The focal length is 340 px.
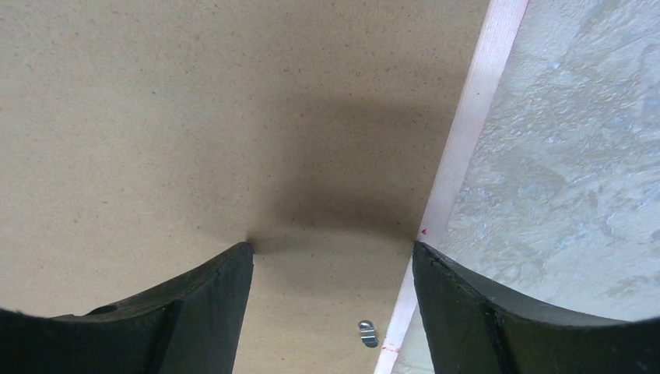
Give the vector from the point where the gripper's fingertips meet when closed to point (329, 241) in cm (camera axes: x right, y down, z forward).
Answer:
(-0.1, -0.1, 1.9)

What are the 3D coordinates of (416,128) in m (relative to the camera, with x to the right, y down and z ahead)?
(0.033, -0.026, 0.139)

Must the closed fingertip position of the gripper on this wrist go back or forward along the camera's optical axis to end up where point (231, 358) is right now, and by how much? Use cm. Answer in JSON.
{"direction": "back", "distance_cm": 3.1}

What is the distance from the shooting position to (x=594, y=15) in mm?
117

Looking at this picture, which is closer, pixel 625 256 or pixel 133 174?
pixel 133 174

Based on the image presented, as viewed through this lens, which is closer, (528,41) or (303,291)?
(528,41)

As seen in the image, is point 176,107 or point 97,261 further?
point 97,261

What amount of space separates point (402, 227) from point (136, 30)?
0.135 m

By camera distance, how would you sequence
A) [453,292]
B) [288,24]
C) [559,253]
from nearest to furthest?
[453,292], [288,24], [559,253]

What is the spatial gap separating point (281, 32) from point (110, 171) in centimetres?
10.0

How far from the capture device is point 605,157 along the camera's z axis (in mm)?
147

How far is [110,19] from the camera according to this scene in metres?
0.119

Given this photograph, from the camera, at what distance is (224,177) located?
0.152m

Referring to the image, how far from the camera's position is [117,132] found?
14.2 centimetres

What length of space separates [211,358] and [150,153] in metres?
0.093

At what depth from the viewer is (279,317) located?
19.5 centimetres

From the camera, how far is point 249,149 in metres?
0.145

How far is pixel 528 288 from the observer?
0.635 ft

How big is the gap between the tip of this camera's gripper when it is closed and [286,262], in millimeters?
37

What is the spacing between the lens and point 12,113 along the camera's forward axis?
5.37 inches

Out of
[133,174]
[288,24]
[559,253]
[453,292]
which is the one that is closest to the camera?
[453,292]

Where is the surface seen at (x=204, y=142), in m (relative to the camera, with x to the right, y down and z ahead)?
(-0.056, -0.021, 0.144)

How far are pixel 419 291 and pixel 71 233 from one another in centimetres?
17.3

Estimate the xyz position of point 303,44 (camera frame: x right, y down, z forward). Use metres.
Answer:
(-0.012, -0.054, 0.124)

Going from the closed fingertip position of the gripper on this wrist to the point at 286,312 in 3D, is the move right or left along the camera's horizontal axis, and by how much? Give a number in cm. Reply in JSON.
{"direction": "left", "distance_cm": 2.6}

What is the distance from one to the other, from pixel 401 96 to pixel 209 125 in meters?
0.079

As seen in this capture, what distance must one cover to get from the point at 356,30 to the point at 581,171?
11.8 cm
